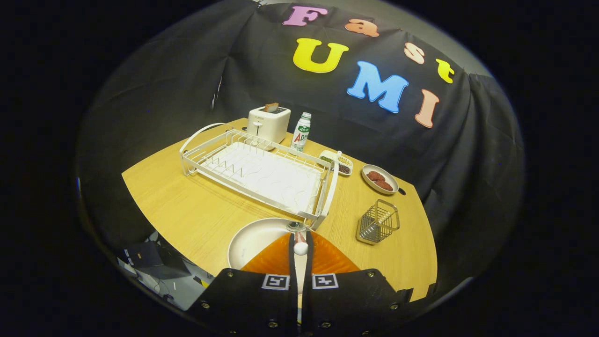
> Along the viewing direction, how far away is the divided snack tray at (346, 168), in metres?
0.632m
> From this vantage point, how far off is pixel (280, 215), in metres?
0.352m
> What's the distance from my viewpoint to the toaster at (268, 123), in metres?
0.496m
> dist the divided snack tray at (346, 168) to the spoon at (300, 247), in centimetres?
55.8cm
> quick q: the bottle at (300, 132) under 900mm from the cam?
yes
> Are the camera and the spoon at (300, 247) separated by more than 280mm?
no
